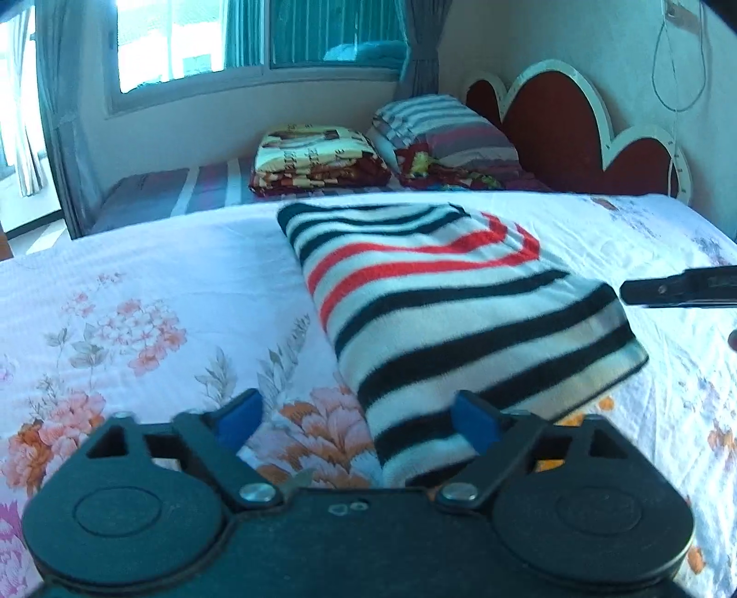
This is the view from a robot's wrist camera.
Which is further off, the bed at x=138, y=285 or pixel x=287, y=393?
That's the bed at x=138, y=285.

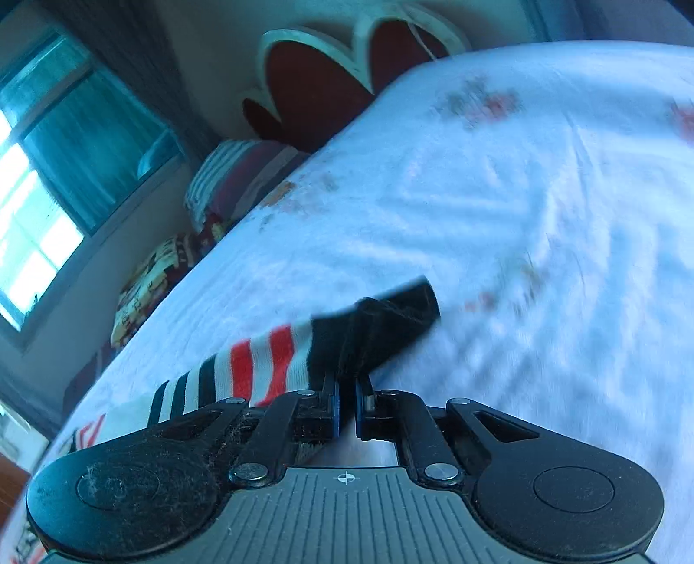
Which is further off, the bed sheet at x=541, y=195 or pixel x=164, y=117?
That's pixel x=164, y=117.

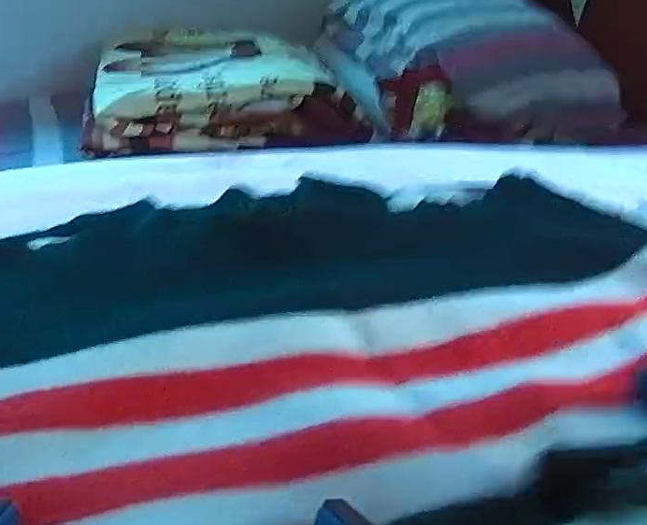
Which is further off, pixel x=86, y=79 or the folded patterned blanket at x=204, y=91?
That's pixel x=86, y=79.

